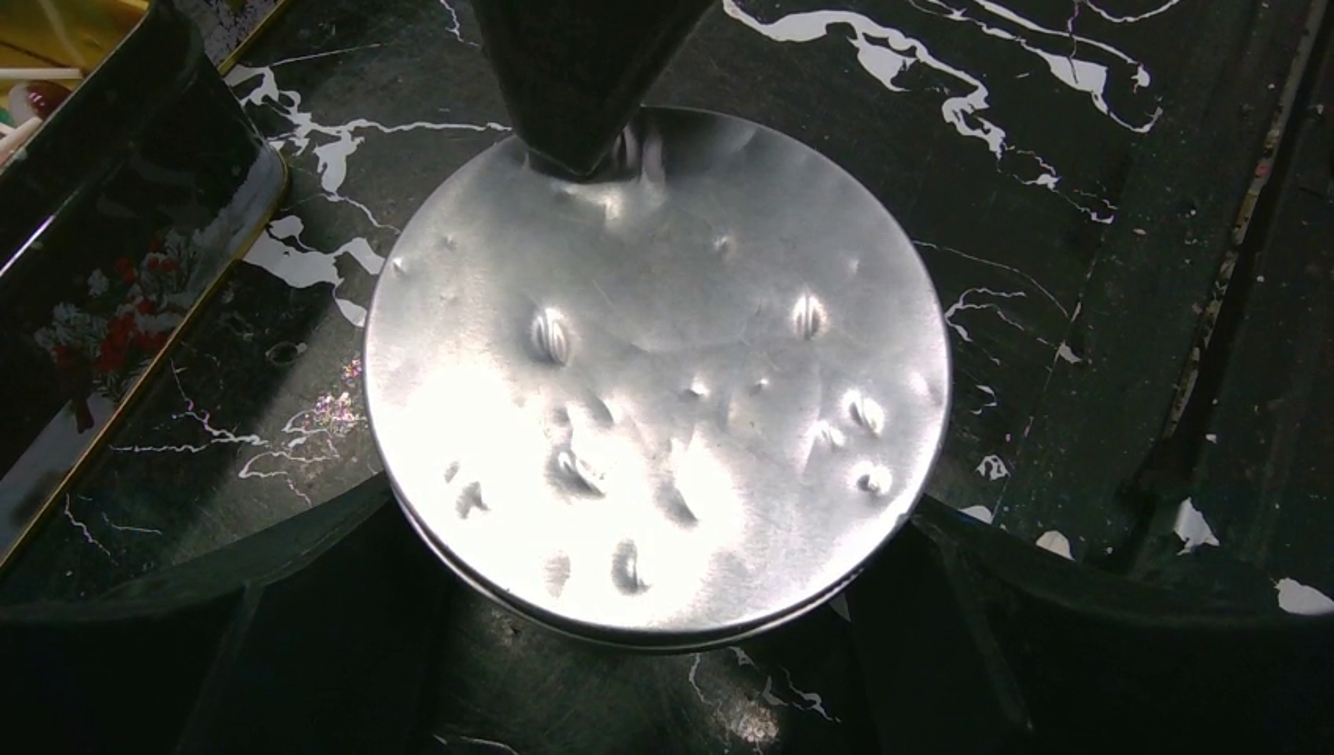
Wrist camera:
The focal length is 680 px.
In reality, the round lid at (659, 349) is 3.1 in wide.
